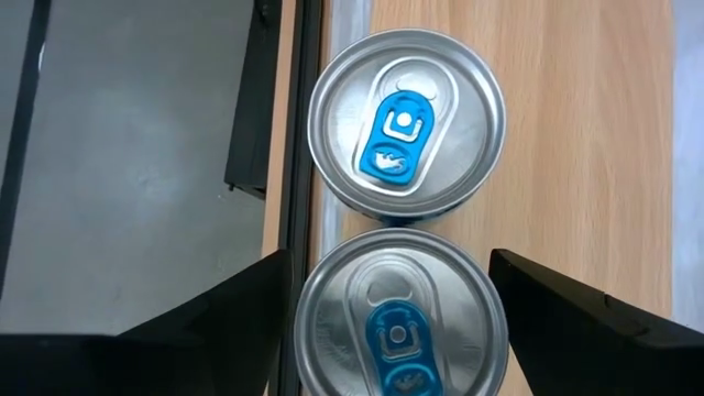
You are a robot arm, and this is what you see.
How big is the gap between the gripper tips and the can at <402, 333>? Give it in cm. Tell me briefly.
The can at <402, 333> lies roughly 2.9 centimetres from the fingertips.
